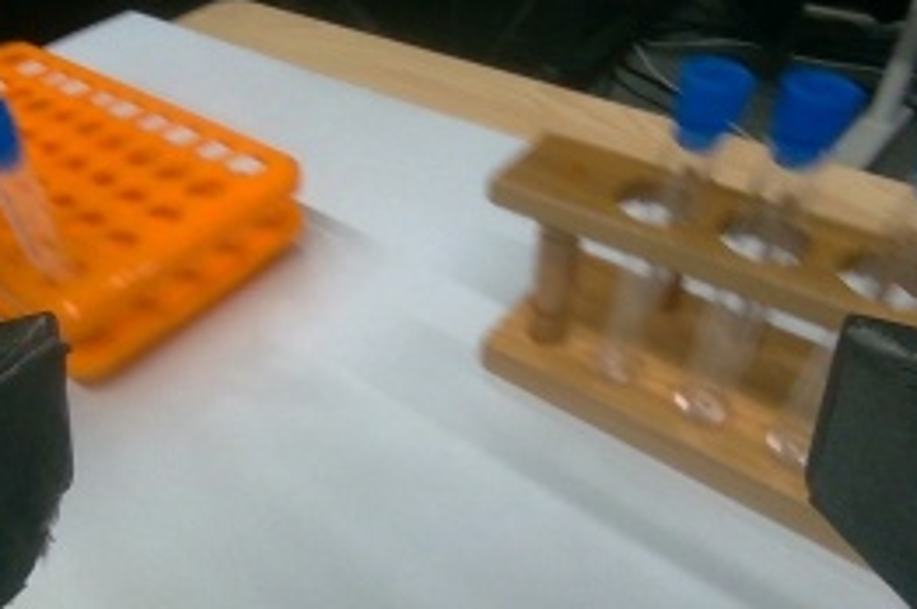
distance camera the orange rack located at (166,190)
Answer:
Maybe 31.2 centimeters.
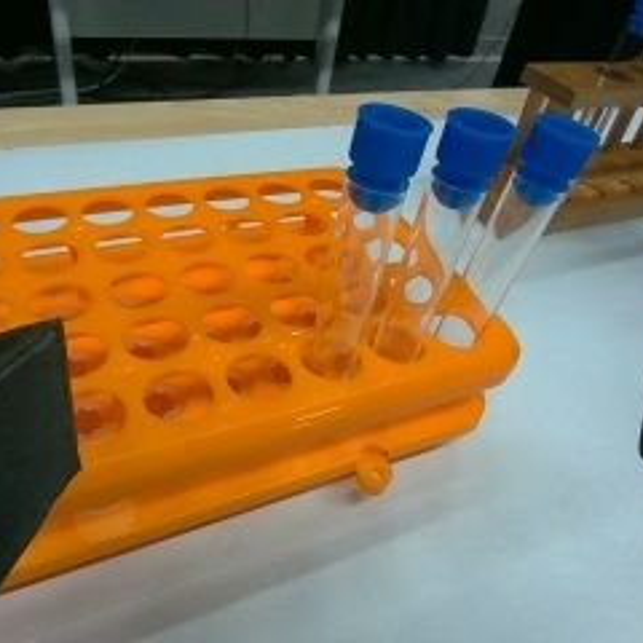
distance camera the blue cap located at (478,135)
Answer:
Maybe 12.7 centimeters.
